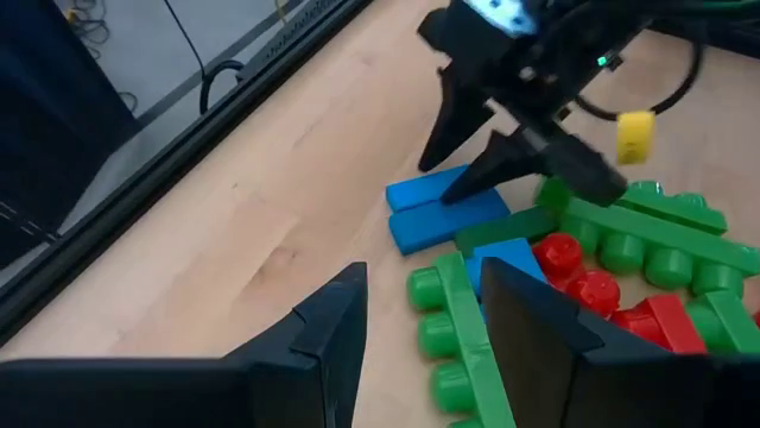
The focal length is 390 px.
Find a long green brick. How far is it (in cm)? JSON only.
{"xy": [531, 224], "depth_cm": 28.9}
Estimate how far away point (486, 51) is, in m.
0.193
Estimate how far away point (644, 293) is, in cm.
27.5
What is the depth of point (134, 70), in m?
1.768
